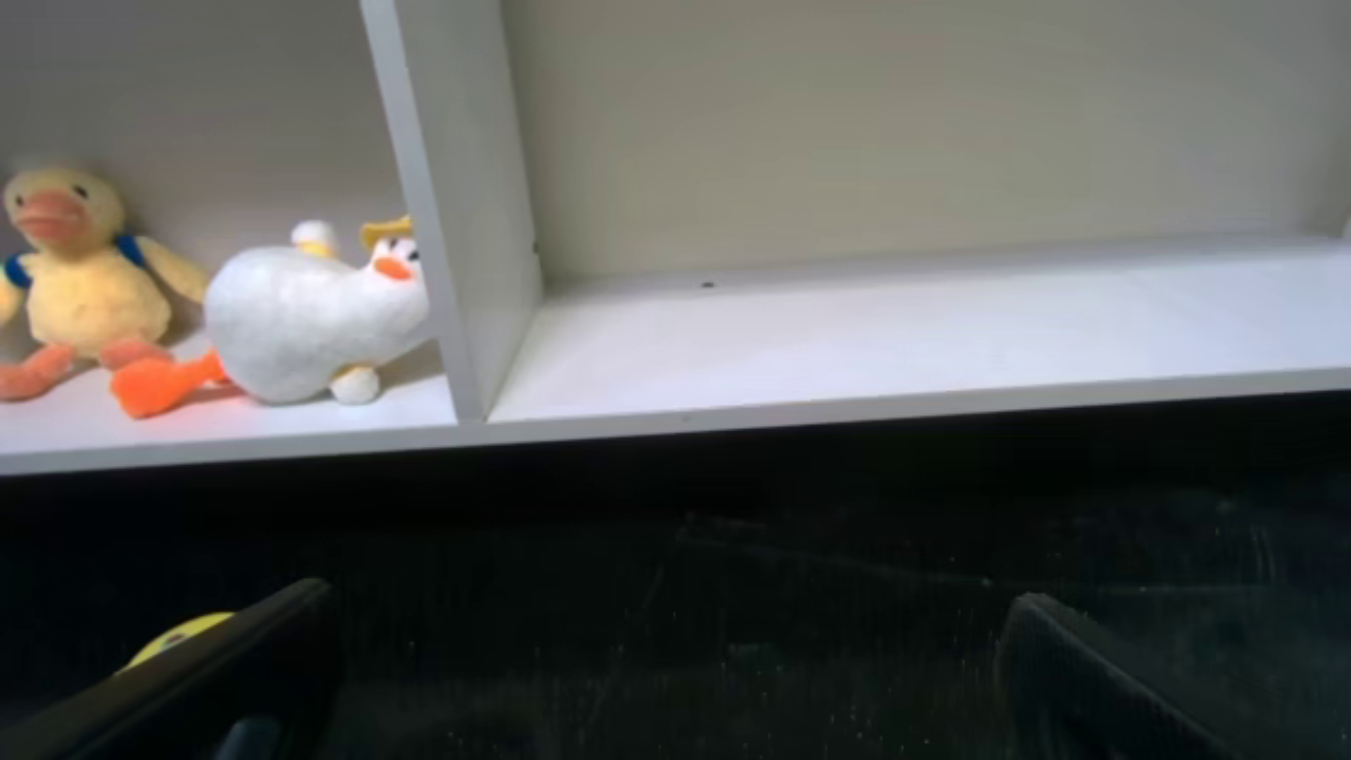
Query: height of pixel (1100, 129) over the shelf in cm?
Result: 7.7 centimeters
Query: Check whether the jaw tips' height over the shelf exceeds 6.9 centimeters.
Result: Yes
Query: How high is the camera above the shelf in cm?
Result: 16.1 centimeters
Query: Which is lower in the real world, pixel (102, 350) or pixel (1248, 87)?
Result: Pixel (102, 350)
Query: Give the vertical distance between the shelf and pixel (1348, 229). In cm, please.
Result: 0.0 centimeters
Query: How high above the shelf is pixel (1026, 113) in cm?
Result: 9.0 centimeters
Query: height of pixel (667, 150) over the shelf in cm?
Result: 8.2 centimeters
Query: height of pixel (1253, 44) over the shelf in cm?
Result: 12.2 centimeters
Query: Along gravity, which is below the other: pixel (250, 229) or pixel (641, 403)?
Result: Pixel (641, 403)
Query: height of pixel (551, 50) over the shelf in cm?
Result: 14.5 centimeters
